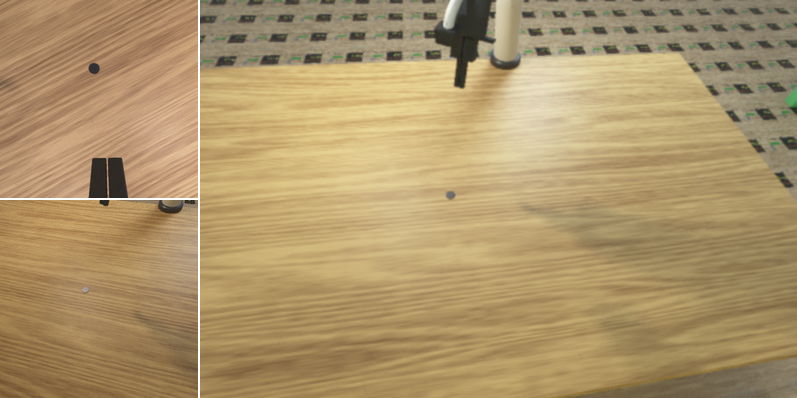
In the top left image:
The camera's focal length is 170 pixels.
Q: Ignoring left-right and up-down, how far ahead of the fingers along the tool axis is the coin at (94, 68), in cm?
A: 21.6cm
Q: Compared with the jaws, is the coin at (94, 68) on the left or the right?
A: left
